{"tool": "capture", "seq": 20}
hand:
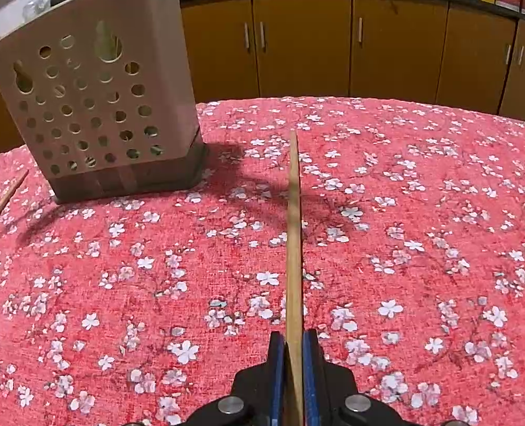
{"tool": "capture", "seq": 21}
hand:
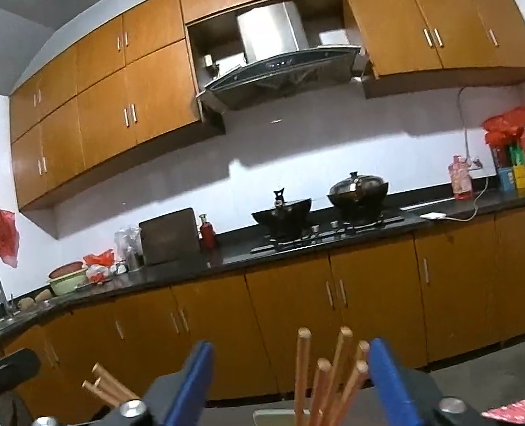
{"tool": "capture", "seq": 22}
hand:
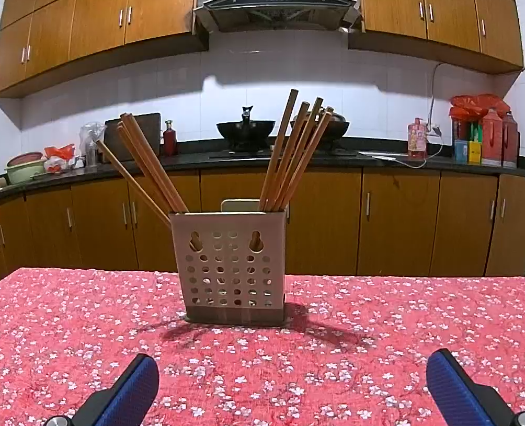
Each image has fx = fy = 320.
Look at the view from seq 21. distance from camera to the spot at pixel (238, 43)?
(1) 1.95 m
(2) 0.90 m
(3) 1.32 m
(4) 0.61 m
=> 1
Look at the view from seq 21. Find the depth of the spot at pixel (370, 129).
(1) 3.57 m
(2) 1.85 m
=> 2
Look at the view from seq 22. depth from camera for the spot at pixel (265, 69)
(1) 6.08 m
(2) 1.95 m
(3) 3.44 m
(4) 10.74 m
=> 2
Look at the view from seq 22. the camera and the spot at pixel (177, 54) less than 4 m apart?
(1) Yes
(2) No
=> 1
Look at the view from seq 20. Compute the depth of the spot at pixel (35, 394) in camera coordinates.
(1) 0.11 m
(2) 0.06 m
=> 1
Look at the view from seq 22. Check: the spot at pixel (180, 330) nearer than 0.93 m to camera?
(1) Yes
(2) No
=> 1
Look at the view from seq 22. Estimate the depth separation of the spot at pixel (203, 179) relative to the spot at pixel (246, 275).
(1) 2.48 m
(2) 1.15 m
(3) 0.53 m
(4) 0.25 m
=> 2
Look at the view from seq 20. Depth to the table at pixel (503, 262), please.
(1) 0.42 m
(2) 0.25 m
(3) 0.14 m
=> 3
